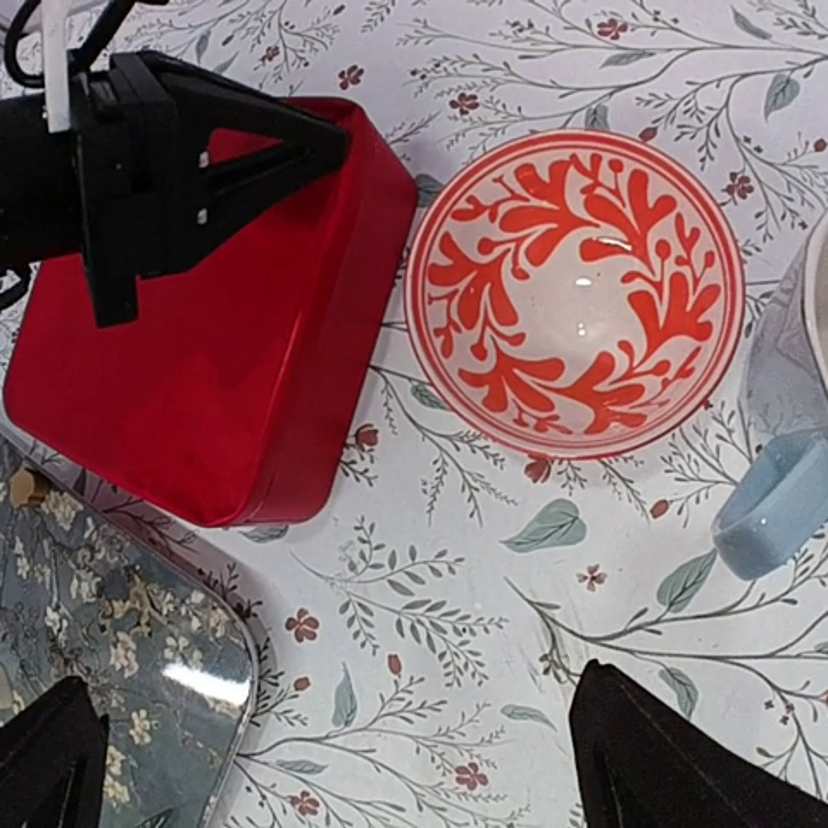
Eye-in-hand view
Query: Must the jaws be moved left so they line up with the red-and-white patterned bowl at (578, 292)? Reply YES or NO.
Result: NO.
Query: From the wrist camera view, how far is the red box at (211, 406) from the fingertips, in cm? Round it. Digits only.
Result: 15
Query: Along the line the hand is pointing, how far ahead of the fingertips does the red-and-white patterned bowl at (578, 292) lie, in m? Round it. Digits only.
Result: 0.15
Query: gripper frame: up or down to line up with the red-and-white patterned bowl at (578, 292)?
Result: up
